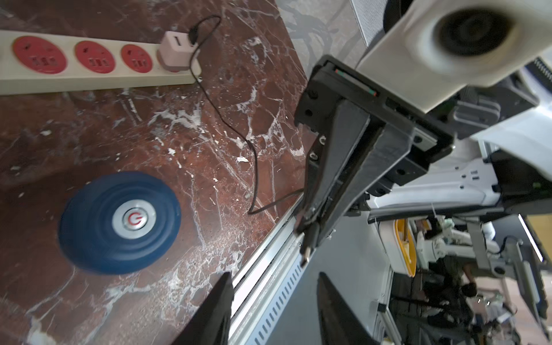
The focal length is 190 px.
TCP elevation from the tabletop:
24 cm
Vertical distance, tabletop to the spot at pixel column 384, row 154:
28 cm
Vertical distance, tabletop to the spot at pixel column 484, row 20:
32 cm
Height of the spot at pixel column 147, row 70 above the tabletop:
3 cm
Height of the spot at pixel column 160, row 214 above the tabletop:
11 cm
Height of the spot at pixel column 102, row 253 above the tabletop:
11 cm
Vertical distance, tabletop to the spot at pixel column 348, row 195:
26 cm
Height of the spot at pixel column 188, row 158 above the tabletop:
0 cm
